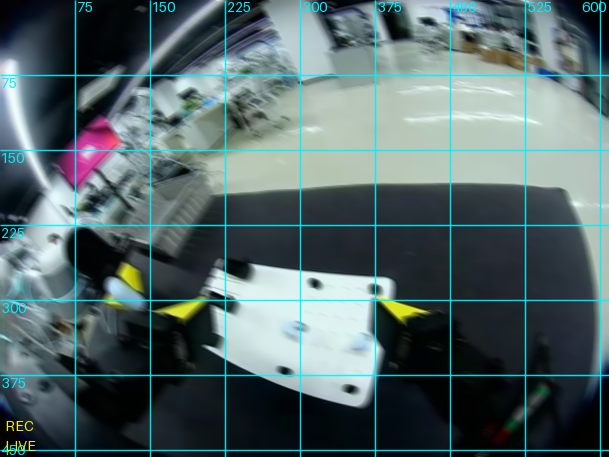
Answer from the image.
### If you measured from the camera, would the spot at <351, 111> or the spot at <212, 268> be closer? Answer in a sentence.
The spot at <212, 268> is closer.

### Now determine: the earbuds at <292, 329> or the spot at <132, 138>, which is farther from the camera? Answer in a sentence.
The spot at <132, 138> is deeper.

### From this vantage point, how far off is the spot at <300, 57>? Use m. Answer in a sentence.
Its depth is about 3.90 m.

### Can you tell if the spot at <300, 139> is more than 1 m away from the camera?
yes

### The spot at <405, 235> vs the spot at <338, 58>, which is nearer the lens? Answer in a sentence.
The spot at <405, 235> is closer to the camera.

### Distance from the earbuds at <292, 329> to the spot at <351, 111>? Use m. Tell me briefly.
About 2.87 m.

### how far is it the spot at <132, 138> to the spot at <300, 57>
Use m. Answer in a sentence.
It comes to 3.91 m.

